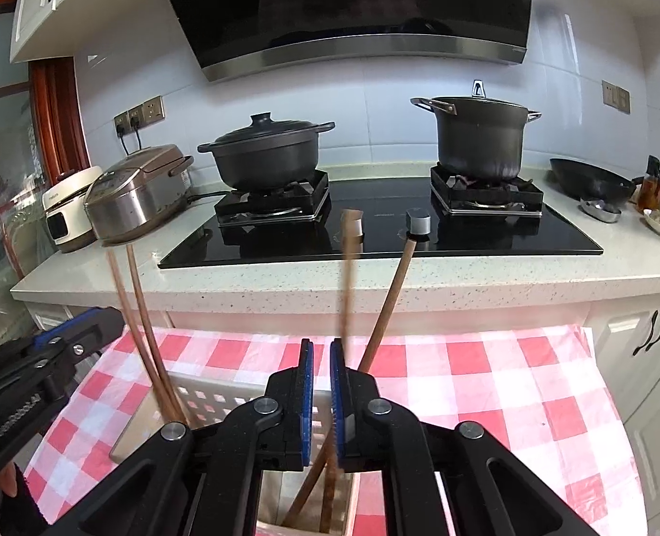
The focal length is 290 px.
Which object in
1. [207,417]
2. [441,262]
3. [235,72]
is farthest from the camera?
[235,72]

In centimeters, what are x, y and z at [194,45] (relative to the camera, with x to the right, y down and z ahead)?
(-35.6, -60.7, 56.2)

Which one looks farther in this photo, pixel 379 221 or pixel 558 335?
pixel 379 221

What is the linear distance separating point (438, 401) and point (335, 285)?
18.8 cm

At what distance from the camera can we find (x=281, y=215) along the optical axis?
56.5 centimetres

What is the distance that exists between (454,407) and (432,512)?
29.4cm

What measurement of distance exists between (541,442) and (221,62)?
1008mm

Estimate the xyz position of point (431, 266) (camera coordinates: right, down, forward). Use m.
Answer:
(0.136, -0.002, 0.377)

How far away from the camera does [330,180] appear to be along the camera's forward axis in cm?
82.2

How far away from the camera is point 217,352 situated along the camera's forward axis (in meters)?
0.411

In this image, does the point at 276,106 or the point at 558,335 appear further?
the point at 276,106

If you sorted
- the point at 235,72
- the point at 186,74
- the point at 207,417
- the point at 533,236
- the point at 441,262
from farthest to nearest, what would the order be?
1. the point at 186,74
2. the point at 235,72
3. the point at 533,236
4. the point at 441,262
5. the point at 207,417

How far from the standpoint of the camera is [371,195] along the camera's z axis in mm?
651

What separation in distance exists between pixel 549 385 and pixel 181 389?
0.405 metres

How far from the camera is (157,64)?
0.712 m

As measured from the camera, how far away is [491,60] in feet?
1.959

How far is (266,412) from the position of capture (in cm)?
7.3

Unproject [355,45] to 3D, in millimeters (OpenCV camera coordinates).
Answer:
(70, -572, 598)

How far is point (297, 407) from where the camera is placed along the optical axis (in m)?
0.079

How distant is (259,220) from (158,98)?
0.710 metres

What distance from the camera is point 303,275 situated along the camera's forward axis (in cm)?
39.5

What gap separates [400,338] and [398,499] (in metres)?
0.361

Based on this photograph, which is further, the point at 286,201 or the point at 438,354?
the point at 286,201
